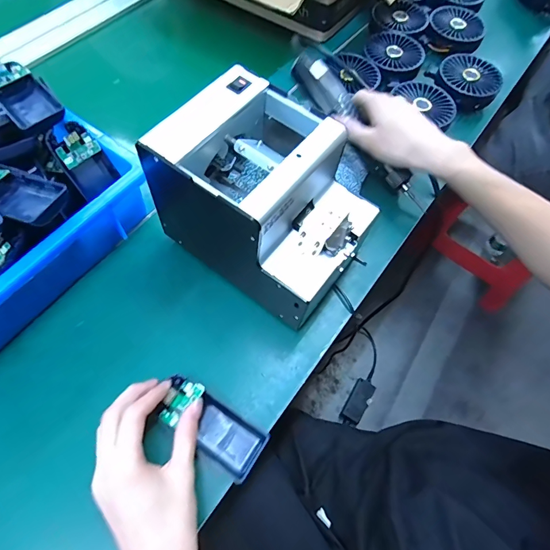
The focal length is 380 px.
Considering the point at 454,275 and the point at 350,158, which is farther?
the point at 454,275

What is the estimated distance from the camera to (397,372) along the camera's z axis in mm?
1139

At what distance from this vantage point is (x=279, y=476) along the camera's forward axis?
463 mm

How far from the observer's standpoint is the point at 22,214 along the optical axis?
31.8 centimetres

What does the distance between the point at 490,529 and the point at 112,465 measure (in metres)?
0.366

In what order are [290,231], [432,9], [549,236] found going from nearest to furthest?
[290,231] → [549,236] → [432,9]

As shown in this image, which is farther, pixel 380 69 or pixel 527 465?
pixel 380 69

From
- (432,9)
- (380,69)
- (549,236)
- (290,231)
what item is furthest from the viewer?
(432,9)

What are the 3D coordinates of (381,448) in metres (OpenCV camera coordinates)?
(0.129, 0.208, 0.462)

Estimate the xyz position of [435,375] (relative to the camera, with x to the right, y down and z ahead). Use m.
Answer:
(0.478, 0.297, 1.145)

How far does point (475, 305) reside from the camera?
1.133 meters

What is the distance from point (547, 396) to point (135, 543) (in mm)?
1245

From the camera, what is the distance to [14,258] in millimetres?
324

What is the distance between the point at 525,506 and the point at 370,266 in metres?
0.302

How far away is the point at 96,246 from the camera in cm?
39.4

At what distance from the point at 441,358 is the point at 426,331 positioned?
0.286ft

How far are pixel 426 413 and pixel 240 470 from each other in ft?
3.017

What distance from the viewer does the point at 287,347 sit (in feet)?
1.263

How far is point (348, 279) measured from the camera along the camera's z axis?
42.0 centimetres

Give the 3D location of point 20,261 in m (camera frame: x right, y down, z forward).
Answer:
(-0.216, -0.012, 0.325)

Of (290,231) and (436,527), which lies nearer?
(290,231)

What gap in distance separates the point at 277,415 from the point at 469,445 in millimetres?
300

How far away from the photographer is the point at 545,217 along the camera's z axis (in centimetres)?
38.8
